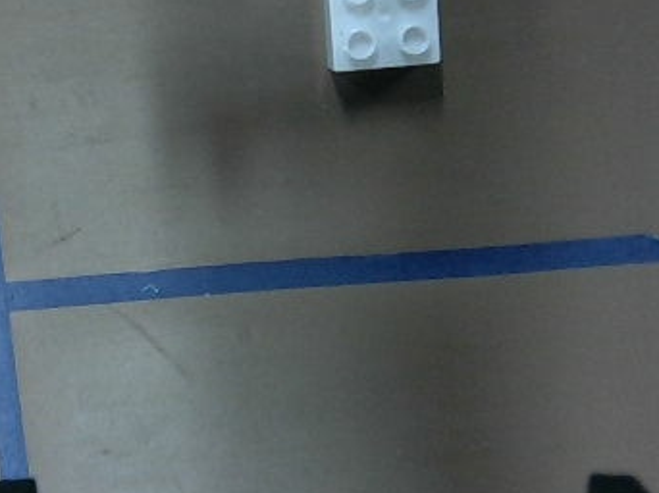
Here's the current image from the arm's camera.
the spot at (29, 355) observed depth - 301 mm
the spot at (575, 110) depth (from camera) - 295 mm
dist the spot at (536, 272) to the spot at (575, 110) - 55 mm
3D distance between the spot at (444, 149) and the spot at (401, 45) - 47 mm
